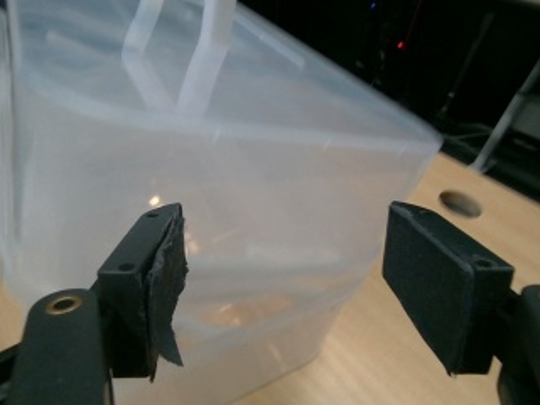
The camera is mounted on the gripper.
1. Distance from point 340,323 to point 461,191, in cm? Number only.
26.9
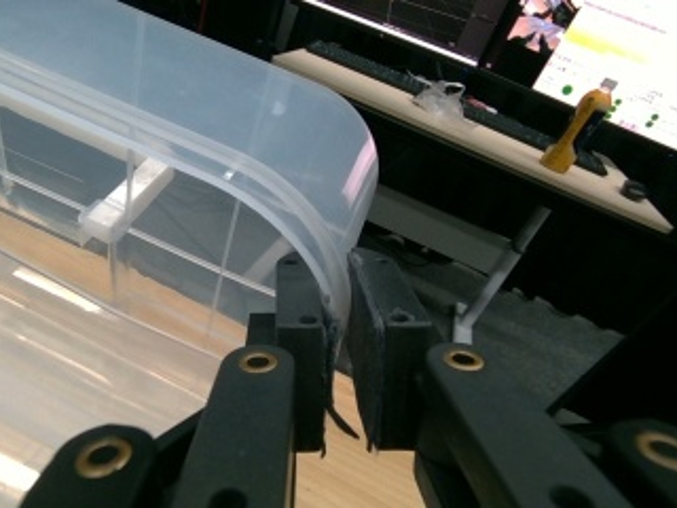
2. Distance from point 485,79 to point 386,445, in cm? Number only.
155.3
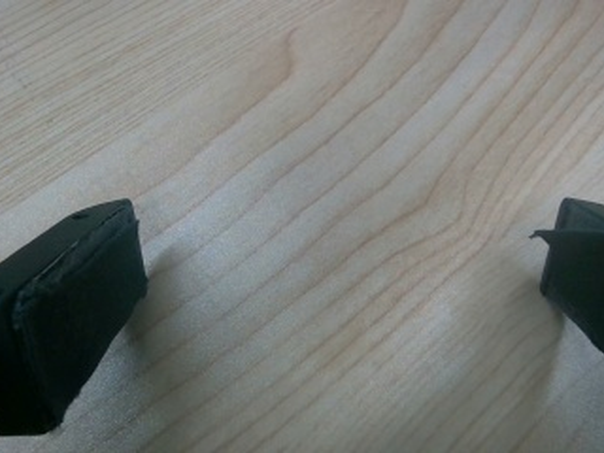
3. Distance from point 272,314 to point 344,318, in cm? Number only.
1.6
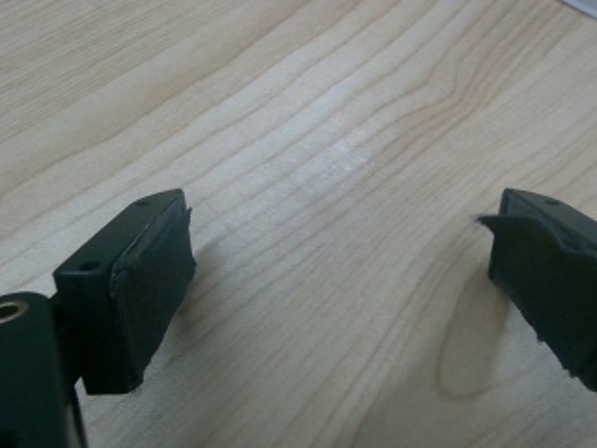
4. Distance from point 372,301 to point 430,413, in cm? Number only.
2.8
